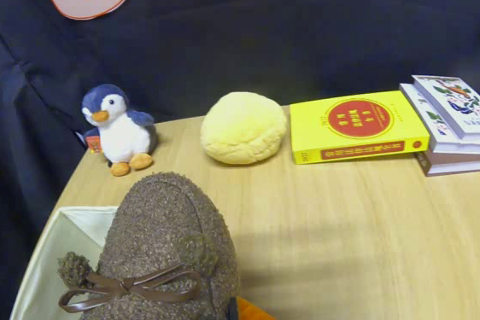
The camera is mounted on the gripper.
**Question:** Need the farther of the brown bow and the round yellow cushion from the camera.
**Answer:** Farther: the round yellow cushion

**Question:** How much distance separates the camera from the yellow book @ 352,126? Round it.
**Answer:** The depth is 50cm.

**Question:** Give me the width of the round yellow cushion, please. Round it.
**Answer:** 16cm or so.

